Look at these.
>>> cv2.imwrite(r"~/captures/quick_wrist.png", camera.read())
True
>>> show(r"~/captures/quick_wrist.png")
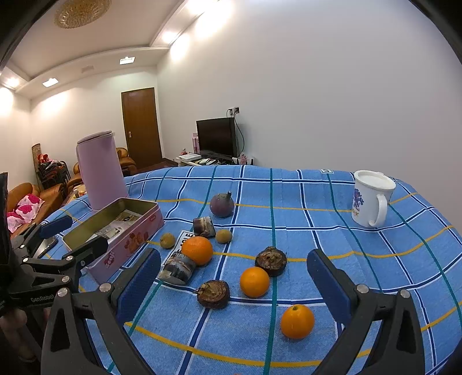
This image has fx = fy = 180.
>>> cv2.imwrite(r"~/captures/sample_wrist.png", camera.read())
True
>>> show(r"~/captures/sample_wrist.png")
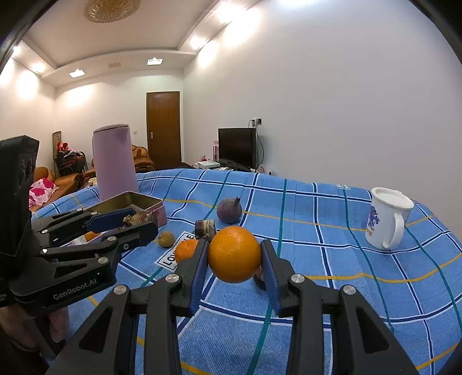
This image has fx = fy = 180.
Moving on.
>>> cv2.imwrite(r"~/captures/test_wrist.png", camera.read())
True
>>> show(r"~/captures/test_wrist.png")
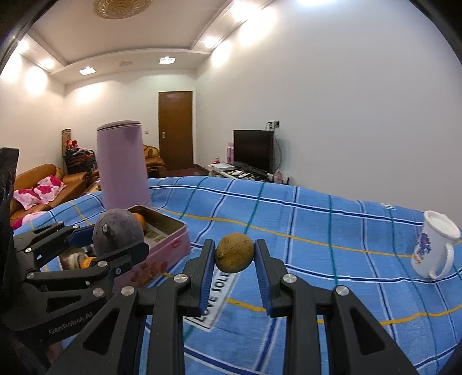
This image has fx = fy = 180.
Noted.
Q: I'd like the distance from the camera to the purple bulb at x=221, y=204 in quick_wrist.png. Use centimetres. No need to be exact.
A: 36 centimetres
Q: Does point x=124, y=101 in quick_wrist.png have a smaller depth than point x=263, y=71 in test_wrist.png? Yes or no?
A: no
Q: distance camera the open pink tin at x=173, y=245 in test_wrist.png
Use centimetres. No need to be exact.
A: 23 centimetres
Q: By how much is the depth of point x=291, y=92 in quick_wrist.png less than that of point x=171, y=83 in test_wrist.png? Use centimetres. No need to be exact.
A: 233 centimetres
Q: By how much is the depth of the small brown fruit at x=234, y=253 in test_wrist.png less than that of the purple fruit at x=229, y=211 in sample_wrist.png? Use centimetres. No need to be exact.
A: 23 centimetres
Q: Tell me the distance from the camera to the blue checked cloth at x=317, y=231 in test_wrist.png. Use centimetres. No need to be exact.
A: 30 centimetres
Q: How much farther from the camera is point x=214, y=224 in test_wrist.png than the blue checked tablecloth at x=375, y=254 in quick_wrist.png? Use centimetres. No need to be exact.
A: 13 centimetres
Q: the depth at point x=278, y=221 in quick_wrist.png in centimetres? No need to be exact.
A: 34 centimetres
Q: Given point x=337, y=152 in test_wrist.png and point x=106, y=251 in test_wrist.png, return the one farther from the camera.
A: point x=337, y=152 in test_wrist.png
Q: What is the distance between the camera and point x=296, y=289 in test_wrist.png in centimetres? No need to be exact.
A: 7 centimetres
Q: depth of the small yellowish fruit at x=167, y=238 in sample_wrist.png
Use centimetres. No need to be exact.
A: 27 centimetres
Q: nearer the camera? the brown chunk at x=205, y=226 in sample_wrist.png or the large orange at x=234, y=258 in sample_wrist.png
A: the large orange
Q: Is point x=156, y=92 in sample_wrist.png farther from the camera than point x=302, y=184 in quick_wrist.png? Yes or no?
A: yes
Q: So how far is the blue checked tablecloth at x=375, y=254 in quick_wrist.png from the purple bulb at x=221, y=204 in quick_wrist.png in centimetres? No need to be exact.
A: 31 centimetres
